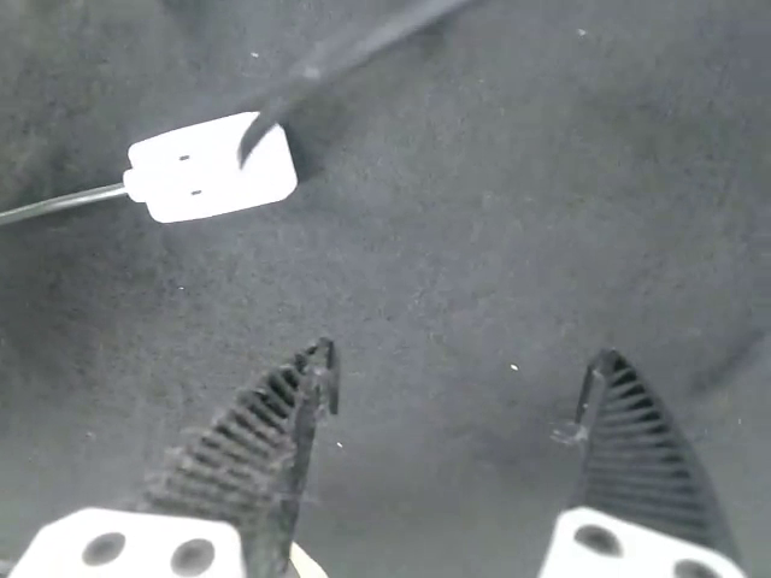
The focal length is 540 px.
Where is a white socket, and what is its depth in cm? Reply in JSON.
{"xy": [211, 169], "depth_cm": 18.3}
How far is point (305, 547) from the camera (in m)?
0.28
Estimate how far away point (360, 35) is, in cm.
18.2
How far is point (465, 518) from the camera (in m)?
0.26
